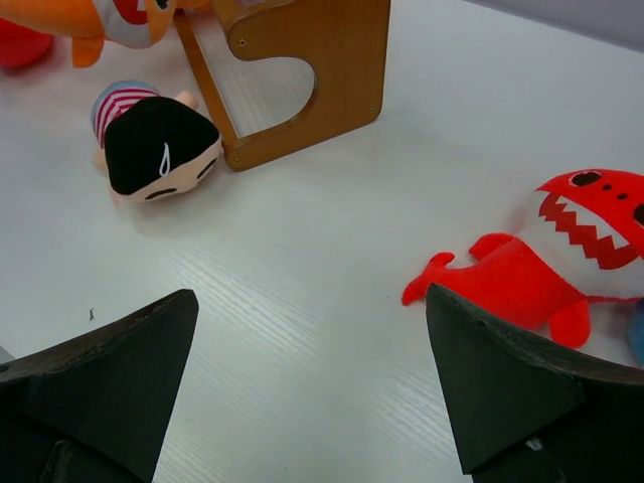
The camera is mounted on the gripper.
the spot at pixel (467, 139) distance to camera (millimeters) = 458
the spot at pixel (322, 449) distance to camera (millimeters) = 325
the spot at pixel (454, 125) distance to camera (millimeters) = 468
